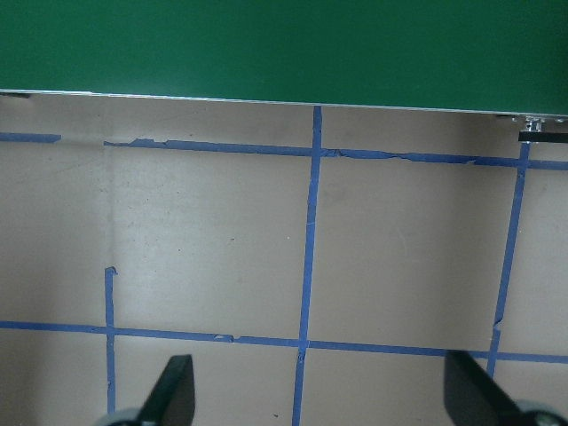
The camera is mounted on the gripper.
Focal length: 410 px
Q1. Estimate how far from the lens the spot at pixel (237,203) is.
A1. Its depth is about 48.8 centimeters.

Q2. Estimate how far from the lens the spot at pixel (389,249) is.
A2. Its depth is about 49.2 centimeters.

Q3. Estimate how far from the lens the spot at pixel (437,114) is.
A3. Its depth is about 46.4 centimeters.

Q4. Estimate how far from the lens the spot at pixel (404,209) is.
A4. Its depth is about 48.3 centimeters.

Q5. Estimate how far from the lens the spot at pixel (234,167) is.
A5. Its depth is about 48.0 centimeters.

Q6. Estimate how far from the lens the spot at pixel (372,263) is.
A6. Its depth is about 49.5 centimeters.

